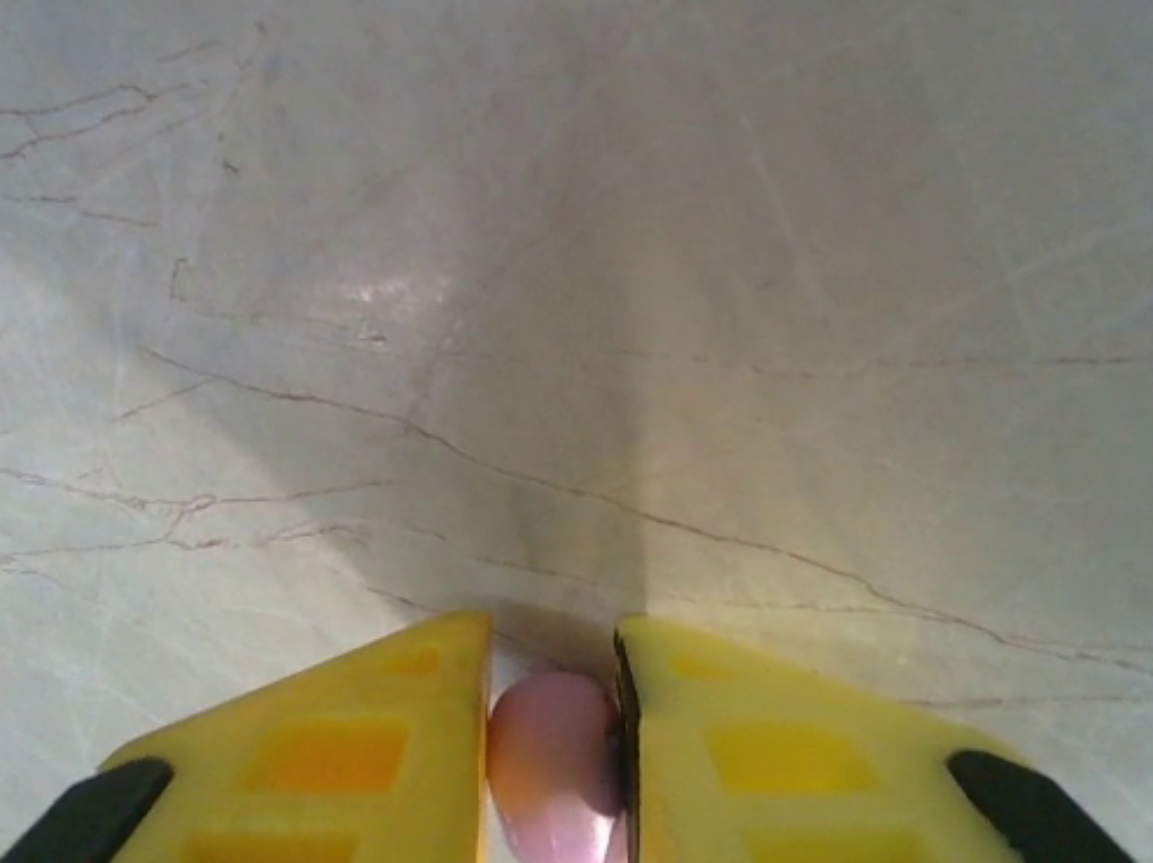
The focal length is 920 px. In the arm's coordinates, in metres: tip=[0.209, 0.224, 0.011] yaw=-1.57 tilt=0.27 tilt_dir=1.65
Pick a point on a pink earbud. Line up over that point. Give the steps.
Pink earbud: pixel (554, 761)
Spot straight below the gripper: (556, 661)
Gap right in the image: about 0.002 m
Gap up in the image: about -0.004 m
Image right, in the arm's axes = (cos(yaw), sin(yaw)) = (cos(-1.57), sin(-1.57)) = (0.001, -1.000)
Image up, in the arm's axes = (-sin(yaw), cos(yaw)) = (1.000, 0.001)
Move = gap right * image right + gap up * image up = 0.002 * (0.001, -1.000) + (-0.004) * (1.000, 0.001) = (-0.004, -0.002) m
New position = tip + move = (0.209, 0.224) + (-0.004, -0.002) = (0.205, 0.222) m
Distance to move = sqrt((-0.004)^2 + (-0.002)^2) = 0.004 m
Lined up already (within 0.02 m)? 0.004 < 0.02, so yes
